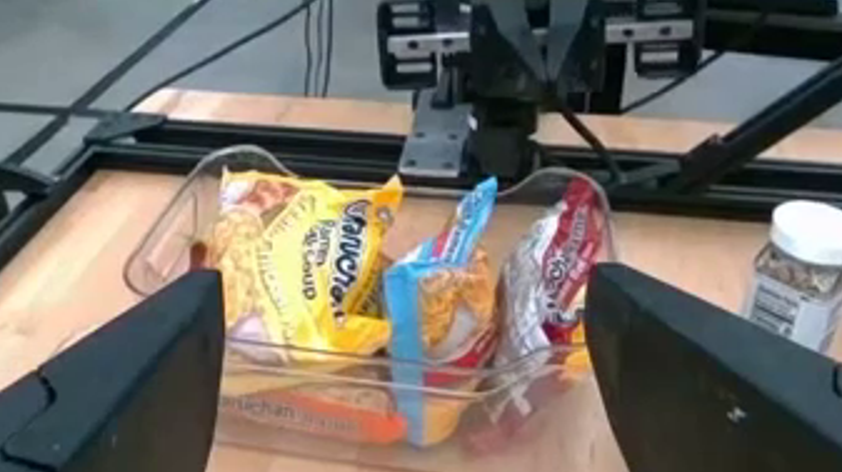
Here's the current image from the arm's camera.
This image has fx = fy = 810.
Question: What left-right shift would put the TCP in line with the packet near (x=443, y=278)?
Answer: Maybe 5.0 centimetres right.

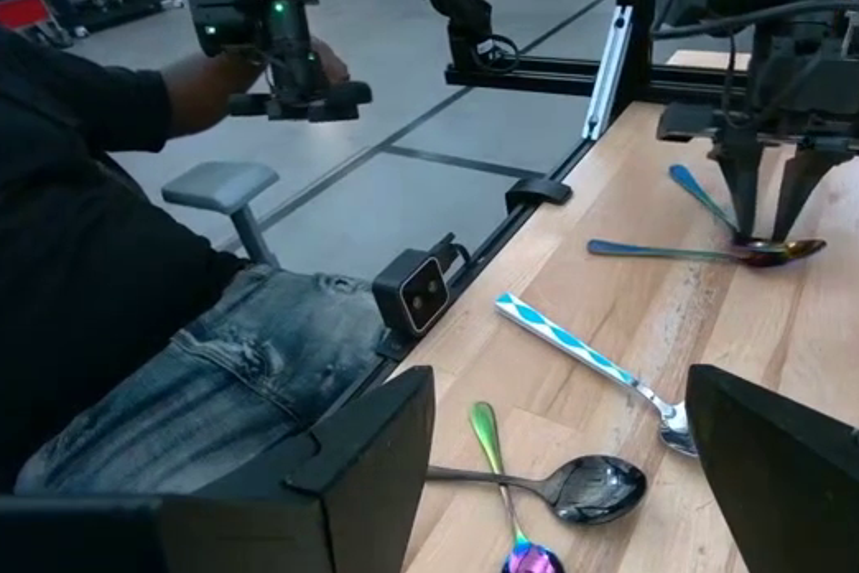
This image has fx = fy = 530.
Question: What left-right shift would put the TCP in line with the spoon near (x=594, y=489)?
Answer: Maybe 3.4 centimetres right.

